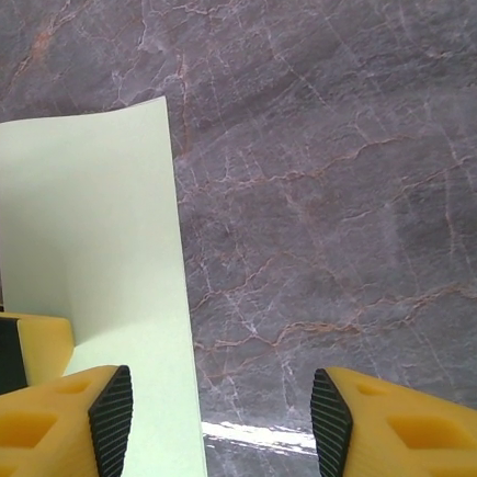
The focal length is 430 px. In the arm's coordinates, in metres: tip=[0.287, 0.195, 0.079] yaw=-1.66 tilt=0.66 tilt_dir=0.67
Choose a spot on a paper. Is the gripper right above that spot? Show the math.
Paper: at (86, 200)
Where the gripper would land: (309, 323)
Gap right in the picture ~ -0.102 m
Gap up in the picture ~ 0.047 m
Picture right, in the arm's axes = (cos(yaw), sin(yaw)) = (cos(-1.66), sin(-1.66)) = (-0.089, -0.996)
Picture up, in the arm's axes = (-sin(yaw), cos(yaw)) = (0.996, -0.089)
Move = gap right * picture right + gap up * picture up = -0.102 * (-0.089, -0.996) + 0.047 * (0.996, -0.089) = (0.056, 0.097) m
New position = tip + move = (0.287, 0.195) + (0.056, 0.097) = (0.343, 0.292) m
Length of the move = sqrt(0.056**2 + 0.097**2) = 0.112 m
Lined up (within 0.02 m)? 0.112 >= 0.02, so no
